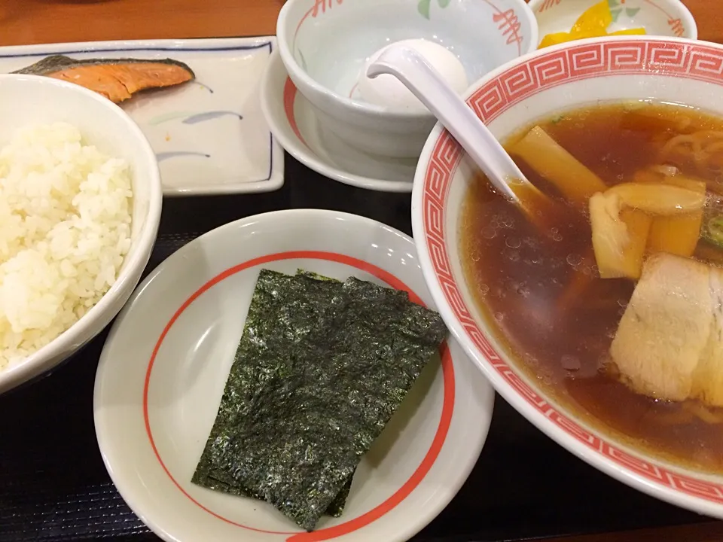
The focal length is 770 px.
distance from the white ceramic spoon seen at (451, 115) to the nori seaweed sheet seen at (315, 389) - 12.3 centimeters
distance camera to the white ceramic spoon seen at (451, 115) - 30.3 centimeters
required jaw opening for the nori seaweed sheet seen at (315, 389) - 6.8 centimeters
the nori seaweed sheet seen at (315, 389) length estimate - 10.1 centimeters
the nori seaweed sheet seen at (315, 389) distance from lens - 31.8 centimeters
